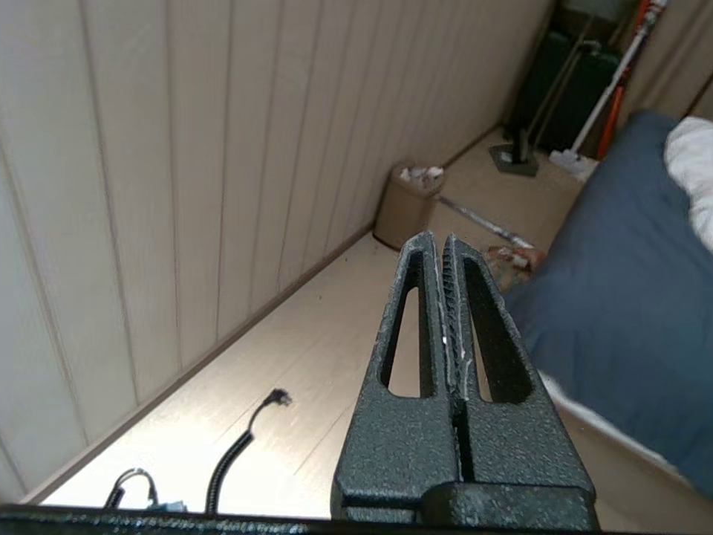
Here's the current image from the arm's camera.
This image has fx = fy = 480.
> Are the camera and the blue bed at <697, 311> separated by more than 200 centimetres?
no
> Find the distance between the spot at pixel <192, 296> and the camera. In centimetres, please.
around 96.7 centimetres
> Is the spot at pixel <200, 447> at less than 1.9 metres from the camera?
yes
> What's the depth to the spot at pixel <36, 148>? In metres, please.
around 0.576 metres
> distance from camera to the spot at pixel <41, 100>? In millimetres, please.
around 554 millimetres
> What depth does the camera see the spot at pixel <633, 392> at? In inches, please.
around 39.8 inches
